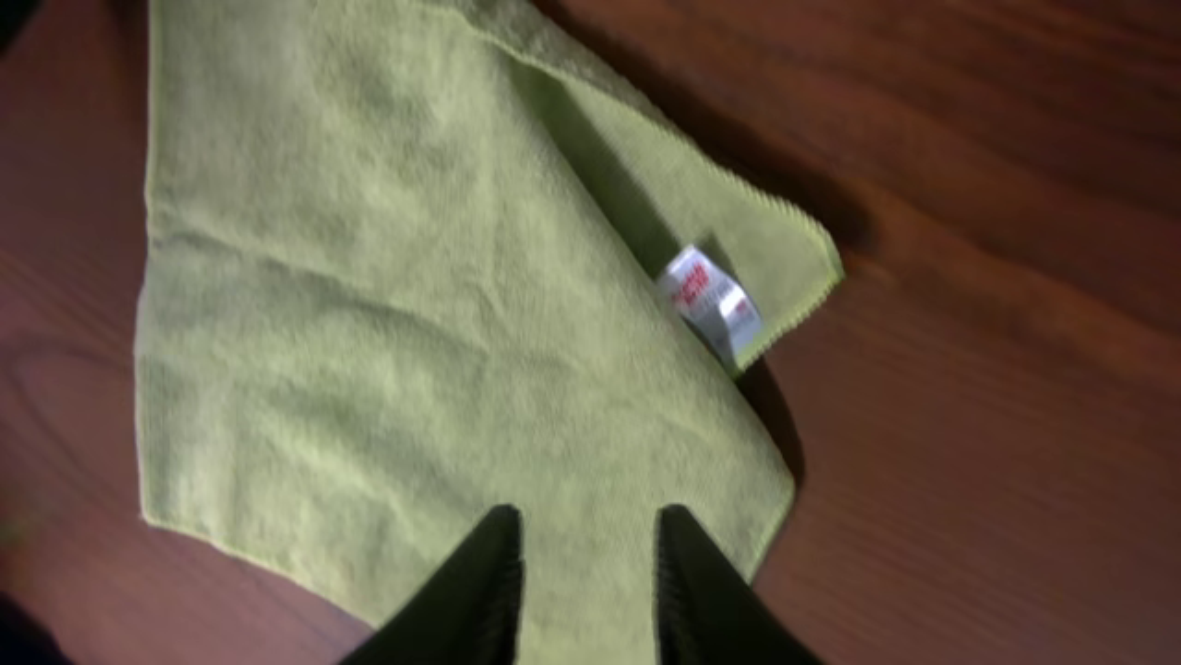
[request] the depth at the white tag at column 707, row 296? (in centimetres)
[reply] 20.8
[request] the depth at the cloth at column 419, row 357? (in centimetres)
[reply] 24.5
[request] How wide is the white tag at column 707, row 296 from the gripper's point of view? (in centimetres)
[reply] 2.1
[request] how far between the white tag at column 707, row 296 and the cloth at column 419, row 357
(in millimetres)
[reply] 118
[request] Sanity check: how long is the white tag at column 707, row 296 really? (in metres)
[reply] 0.039
